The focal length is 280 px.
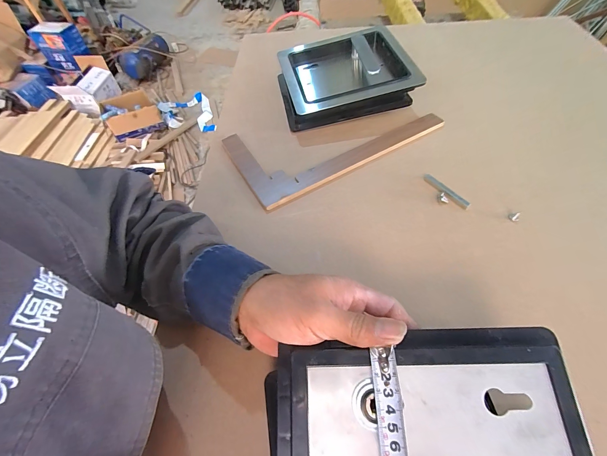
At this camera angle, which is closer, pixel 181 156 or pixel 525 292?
pixel 525 292

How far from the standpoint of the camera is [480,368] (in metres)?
0.205

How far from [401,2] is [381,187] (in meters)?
1.177

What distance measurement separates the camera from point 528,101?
1.755 ft

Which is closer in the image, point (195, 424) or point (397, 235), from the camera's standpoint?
point (195, 424)

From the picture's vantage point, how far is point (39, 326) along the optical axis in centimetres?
16.2

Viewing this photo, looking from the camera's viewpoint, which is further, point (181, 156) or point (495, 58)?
point (181, 156)

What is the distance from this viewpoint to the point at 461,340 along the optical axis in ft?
0.704

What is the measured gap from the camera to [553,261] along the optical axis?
344mm

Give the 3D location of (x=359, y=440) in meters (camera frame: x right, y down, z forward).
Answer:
(0.038, 0.145, 0.193)

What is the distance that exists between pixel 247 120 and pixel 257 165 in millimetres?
133

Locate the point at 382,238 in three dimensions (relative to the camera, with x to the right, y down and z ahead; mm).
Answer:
(103, 13, 369)

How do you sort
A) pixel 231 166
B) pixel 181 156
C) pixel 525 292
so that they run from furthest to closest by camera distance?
pixel 181 156, pixel 231 166, pixel 525 292

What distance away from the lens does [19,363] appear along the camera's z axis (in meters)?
0.155

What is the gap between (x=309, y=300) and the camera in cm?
21.6

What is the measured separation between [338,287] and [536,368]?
0.150 metres

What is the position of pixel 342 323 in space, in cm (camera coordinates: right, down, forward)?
(2.9, 7.0, 20.6)

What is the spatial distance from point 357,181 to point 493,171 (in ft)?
0.709

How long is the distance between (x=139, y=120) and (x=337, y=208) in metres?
2.336

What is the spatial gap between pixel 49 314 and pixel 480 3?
165.2 centimetres

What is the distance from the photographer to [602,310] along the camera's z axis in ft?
1.016

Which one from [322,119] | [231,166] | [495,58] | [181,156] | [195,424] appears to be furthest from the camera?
[181,156]

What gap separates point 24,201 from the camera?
197 mm
